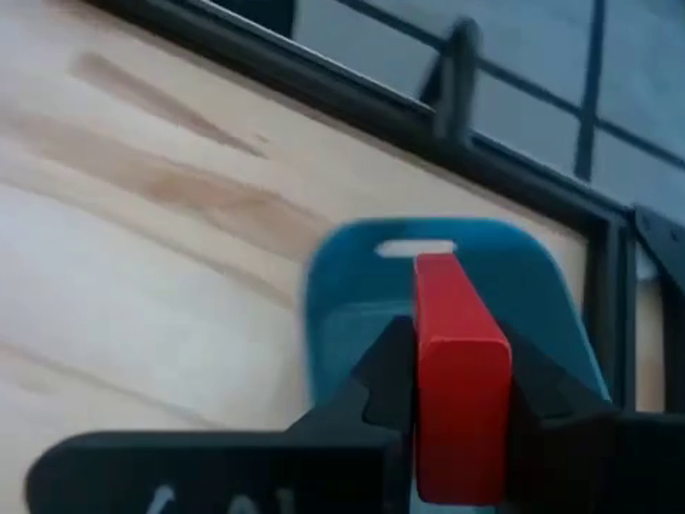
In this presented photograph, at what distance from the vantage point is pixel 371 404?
2.57 inches

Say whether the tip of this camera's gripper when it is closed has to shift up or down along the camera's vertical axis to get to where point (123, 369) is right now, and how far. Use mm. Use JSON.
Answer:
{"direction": "down", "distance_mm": 24}

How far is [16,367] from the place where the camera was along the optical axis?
0.183 meters

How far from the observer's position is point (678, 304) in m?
0.247

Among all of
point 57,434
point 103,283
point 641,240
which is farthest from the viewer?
point 641,240

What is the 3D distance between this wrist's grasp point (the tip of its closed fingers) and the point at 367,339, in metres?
0.107

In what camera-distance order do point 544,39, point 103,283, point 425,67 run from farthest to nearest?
point 544,39, point 425,67, point 103,283

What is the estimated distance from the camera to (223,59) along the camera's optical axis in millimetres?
271

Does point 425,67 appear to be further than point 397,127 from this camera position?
Yes

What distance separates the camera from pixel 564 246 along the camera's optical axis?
0.875ft

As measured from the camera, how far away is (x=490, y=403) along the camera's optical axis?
2.85 inches

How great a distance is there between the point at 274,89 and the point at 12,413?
0.196 m

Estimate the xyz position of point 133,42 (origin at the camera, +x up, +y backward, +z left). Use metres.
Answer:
(0.117, -0.267, 0.113)

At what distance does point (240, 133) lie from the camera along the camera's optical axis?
0.835 feet

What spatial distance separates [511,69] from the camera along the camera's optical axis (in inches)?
67.53

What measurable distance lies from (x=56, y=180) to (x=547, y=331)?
0.223 m

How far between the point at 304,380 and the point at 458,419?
135 millimetres

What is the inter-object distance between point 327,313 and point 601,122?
6.148ft

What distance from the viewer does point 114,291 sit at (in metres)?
0.203

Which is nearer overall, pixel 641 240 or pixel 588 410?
pixel 588 410

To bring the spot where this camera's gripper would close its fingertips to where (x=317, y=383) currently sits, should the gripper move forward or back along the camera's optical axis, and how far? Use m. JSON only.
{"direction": "forward", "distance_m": 0.091}

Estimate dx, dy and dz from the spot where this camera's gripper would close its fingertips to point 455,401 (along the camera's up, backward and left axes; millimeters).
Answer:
(-4, 33, 3)

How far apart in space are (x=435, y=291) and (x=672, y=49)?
2.715 meters

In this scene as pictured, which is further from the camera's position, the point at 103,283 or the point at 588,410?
the point at 103,283

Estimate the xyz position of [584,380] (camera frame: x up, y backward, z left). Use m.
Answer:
(-0.046, -0.165, -0.090)

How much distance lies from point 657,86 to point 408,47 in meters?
1.173

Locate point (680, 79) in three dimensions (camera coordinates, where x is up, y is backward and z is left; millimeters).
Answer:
(816, -1981, -1543)
